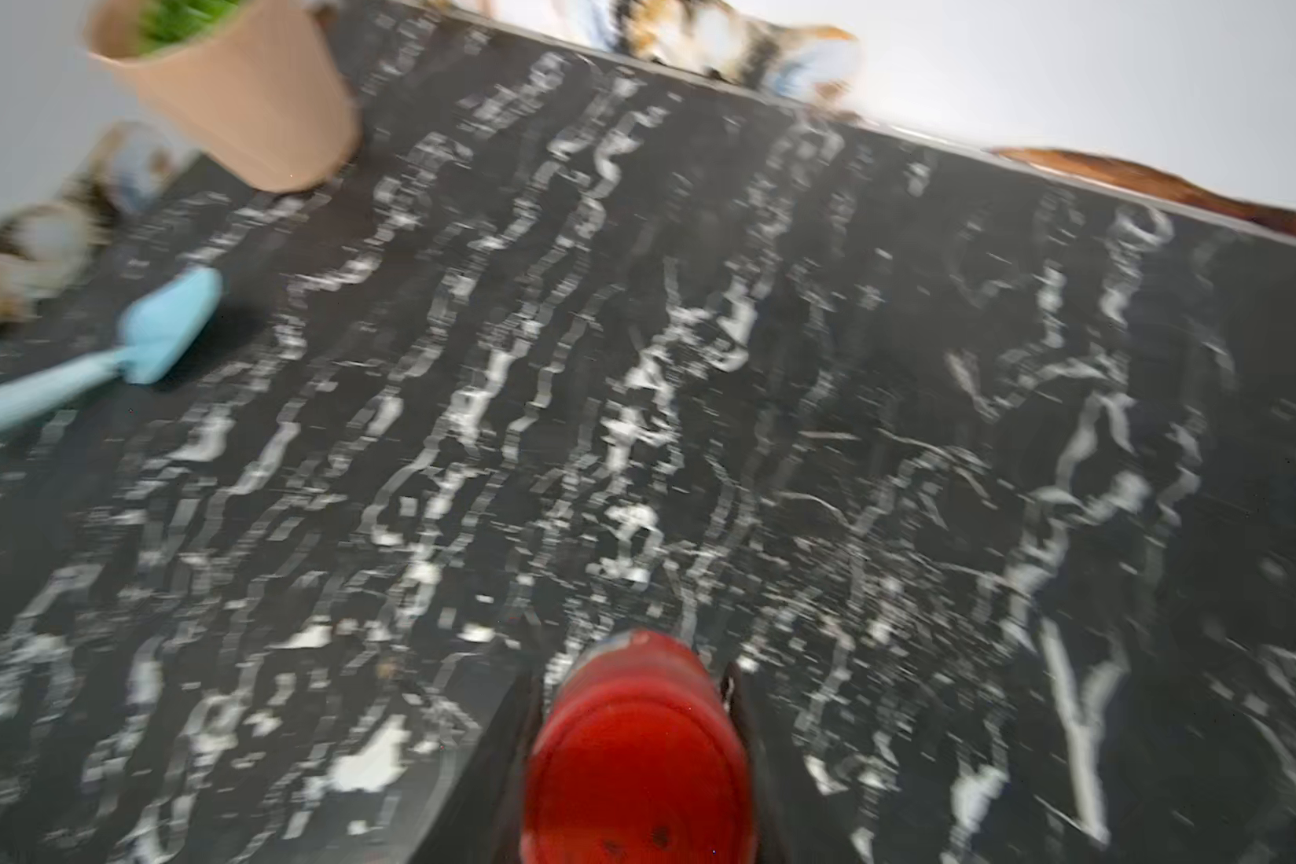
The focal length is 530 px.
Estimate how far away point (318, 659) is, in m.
0.293
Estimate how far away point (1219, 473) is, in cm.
27.0
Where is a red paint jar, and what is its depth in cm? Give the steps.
Pixel: (636, 790)
Endpoints: (534, 747), (743, 747)
Size in pixels = 743 - 534 = 209 px
True size ≈ 2.9 cm
Depth = focal length * true size / size in pixels = 530 * 2.9 / 209 = 7.4 cm
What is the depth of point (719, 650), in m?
0.268
